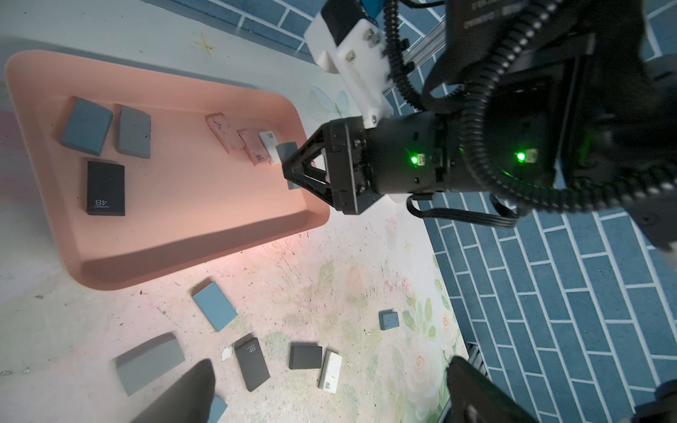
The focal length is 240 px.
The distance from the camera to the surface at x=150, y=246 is 23.0 centimetres.
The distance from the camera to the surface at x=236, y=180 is 30.4 centimetres.
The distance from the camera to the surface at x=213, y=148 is 29.4 centimetres.
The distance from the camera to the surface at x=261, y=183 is 32.7 centimetres.
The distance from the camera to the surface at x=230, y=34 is 36.5 centimetres.
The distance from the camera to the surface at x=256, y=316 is 28.3 centimetres.
